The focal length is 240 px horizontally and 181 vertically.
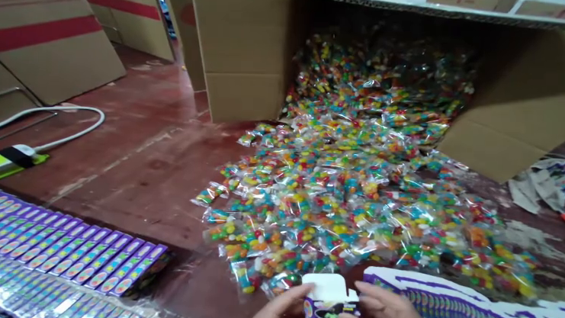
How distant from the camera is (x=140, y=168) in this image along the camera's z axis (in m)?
0.51

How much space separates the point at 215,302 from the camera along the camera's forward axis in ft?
1.00

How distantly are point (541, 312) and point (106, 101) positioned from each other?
1090 millimetres

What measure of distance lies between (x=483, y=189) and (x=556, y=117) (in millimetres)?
229

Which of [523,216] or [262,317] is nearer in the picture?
[262,317]

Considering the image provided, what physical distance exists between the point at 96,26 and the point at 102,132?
41.8cm

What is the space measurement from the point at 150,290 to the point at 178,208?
166mm

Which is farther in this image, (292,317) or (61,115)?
(61,115)

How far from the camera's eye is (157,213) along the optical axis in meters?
0.42

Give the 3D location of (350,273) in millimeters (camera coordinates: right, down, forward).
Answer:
(103, 229, 335)

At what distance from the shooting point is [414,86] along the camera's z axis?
544 mm

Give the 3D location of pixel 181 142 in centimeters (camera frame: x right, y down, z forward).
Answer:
(-23.9, -4.9, 59.1)

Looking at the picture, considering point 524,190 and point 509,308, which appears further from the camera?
point 524,190

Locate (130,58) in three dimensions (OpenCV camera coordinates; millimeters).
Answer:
(-582, -506, 1006)

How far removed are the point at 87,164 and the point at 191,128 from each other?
0.791 feet

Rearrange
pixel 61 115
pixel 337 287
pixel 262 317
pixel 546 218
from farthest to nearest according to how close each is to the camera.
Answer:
pixel 61 115, pixel 546 218, pixel 337 287, pixel 262 317

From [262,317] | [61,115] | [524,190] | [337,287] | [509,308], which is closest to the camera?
[262,317]

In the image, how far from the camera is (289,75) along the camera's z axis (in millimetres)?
575

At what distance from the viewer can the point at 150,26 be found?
35.22 inches

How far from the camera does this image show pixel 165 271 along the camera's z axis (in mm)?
335

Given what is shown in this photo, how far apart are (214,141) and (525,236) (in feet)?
2.29

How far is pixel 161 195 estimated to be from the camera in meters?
0.46

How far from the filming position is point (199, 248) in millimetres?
369
